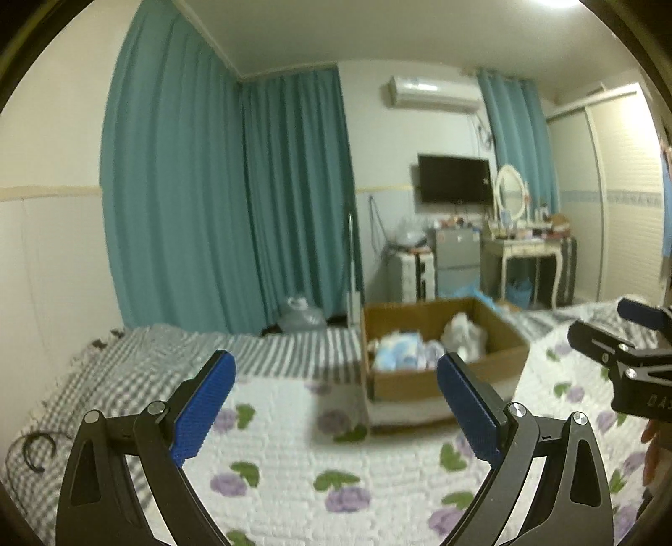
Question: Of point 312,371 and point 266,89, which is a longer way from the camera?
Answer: Point 266,89.

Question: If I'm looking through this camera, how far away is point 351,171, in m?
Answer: 2.01m.

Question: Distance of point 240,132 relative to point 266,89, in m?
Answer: 0.52m.

